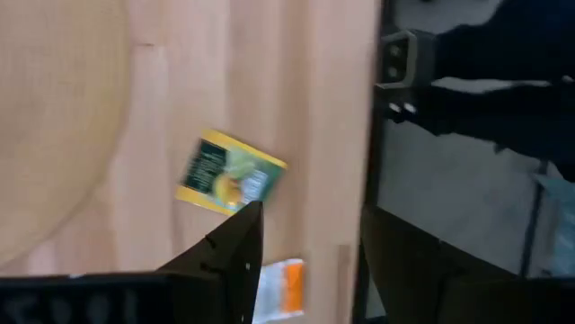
the yellow-green sachet seen at <230, 173> or the frame rail seen at <373, 135> farther away - The frame rail
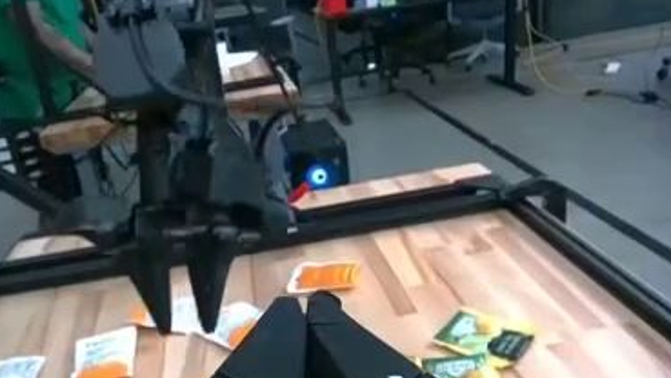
point <484, 73> or point <637, 238> farther away - Point <484, 73>
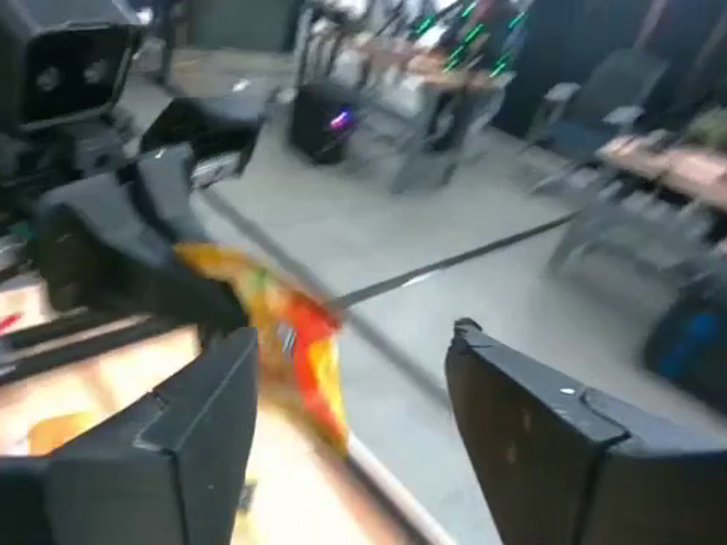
point <520, 250> or the sachet seen at <285, 336> farther away - Point <520, 250>
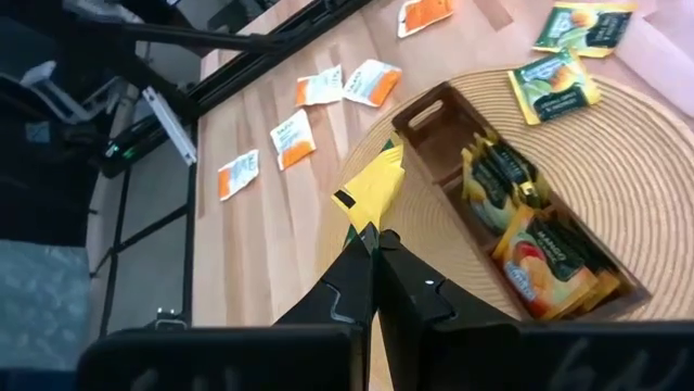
the wooden tray seen at <434, 121> or the round woven mat seen at <640, 163> farther away - The wooden tray
